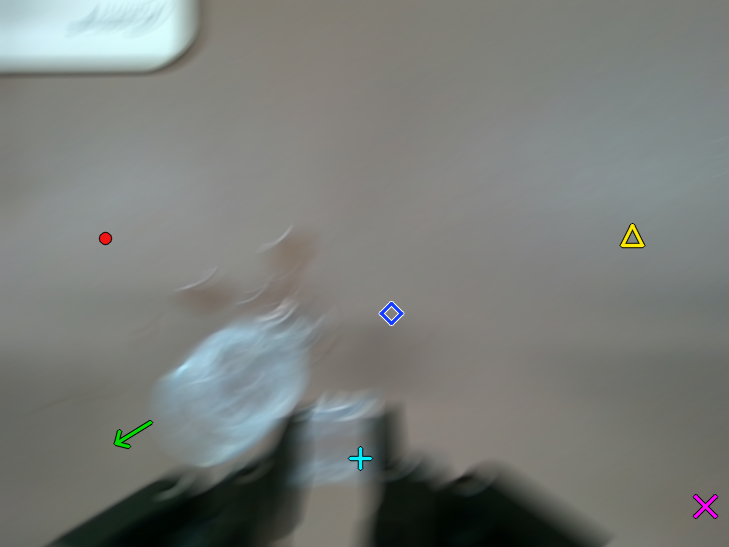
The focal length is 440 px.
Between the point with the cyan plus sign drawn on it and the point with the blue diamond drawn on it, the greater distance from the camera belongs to the point with the blue diamond drawn on it.
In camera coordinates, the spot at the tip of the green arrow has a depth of 48.6 centimeters.
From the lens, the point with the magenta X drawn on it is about 42.6 centimeters away.
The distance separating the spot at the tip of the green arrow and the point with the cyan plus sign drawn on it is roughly 46.1 centimeters.
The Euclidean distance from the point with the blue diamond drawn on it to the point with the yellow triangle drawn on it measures 23.8 centimeters.
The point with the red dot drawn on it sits 46.4 centimeters from the camera.
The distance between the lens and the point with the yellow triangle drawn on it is 40.8 centimeters.
